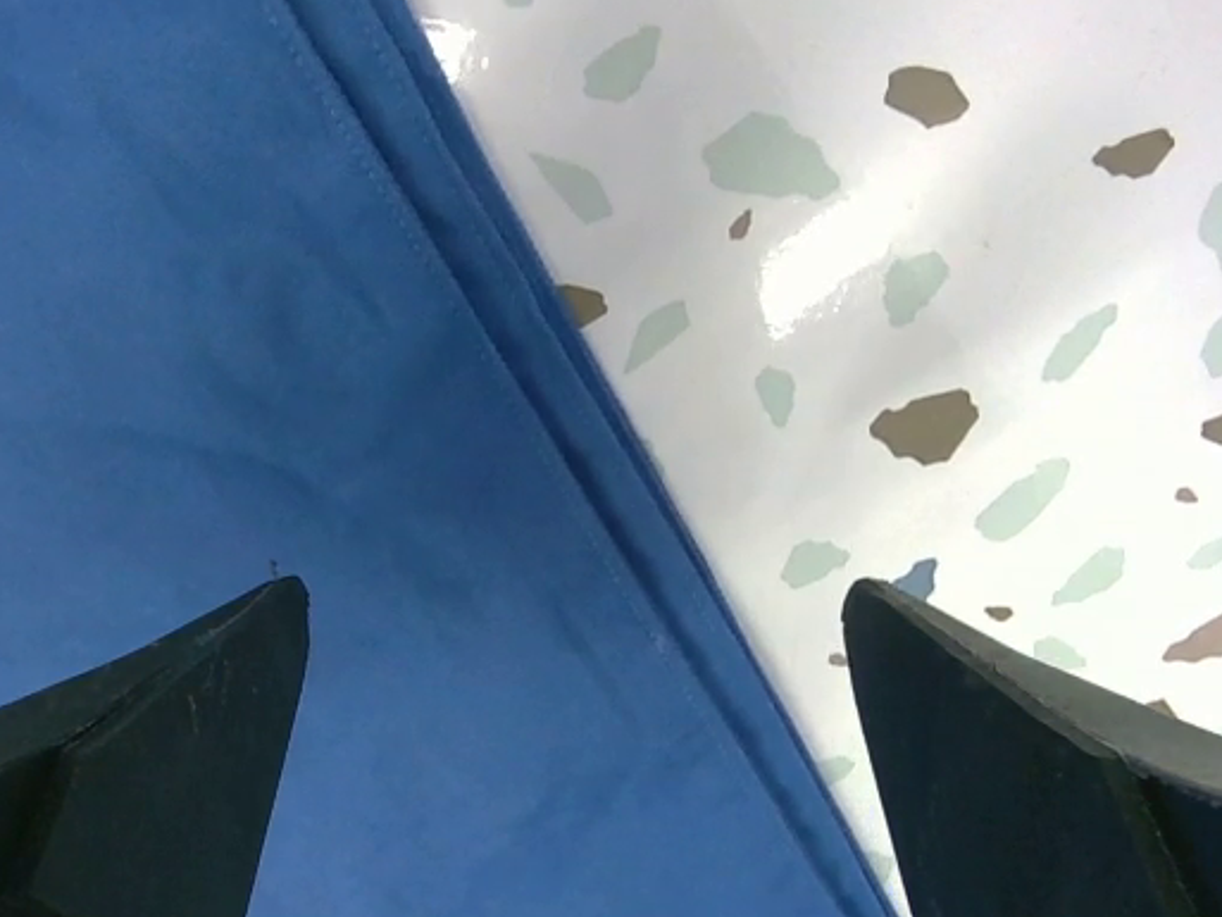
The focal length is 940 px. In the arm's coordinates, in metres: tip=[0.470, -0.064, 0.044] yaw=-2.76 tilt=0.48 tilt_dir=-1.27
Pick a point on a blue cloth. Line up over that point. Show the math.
Blue cloth: pixel (148, 346)
Going straight down, the gripper lands at: (569, 518)
Offset right in the picture ≈ -0.072 m
Offset up in the picture ≈ 0.034 m
Picture right, in the arm's axes = (cos(yaw), sin(yaw)) = (cos(-2.76), sin(-2.76)) = (-0.928, -0.372)
Picture up, in the arm's axes = (-sin(yaw), cos(yaw)) = (0.372, -0.928)
Move = offset right · picture right + offset up · picture up = -0.072 · (-0.928, -0.372) + 0.034 · (0.372, -0.928) = (0.079, -0.005) m
Goal = tip + move = (0.470, -0.064) + (0.079, -0.005) = (0.549, -0.069) m
Length of the move = √(0.079² + (-0.005)²) = 0.079 m
Already lined up (within 0.02 m)? 0.079 ≥ 0.02, so no
